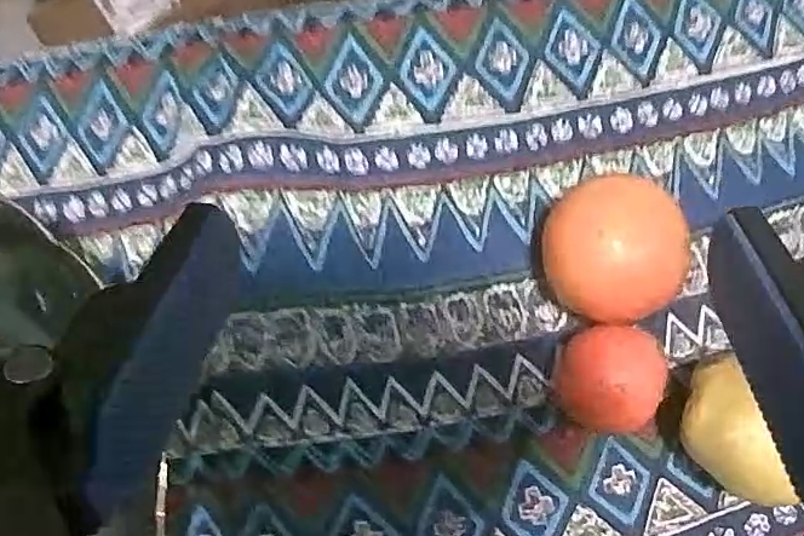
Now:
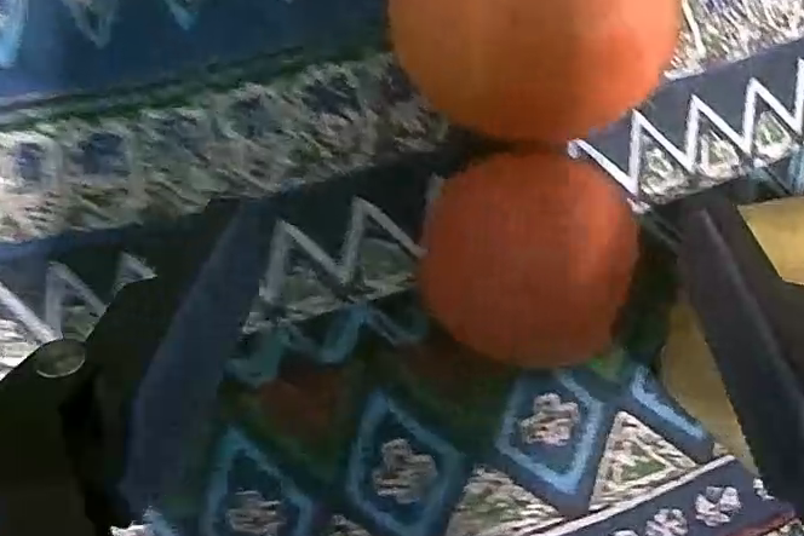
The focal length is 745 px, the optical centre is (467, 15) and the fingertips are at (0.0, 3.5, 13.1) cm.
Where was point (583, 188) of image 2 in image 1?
[640, 342]
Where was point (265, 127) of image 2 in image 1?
[468, 315]
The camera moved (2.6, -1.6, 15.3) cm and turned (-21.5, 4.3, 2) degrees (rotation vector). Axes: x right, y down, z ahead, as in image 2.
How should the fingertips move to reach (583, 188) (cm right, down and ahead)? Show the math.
Same point in image 1: (640, 342)
Lens distortion: too large to triangulate
Estimated depth ≈ 13.8 cm
Right of the camera = (x - centre x) * depth / focal length = (583 - 467) * 13.8 / 745 = 2.1 cm
Down from the camera = (y - centre y) * depth / focal length = (188 - 15) * 13.8 / 745 = 3.2 cm
Offset = (right, down, depth) - fingertips = (2.1, 3.2, 13.8) - (0.0, 3.5, 13.1) = (2.1, -0.3, 0.7) cm
Would the fingertips close on that exact spot? maybe
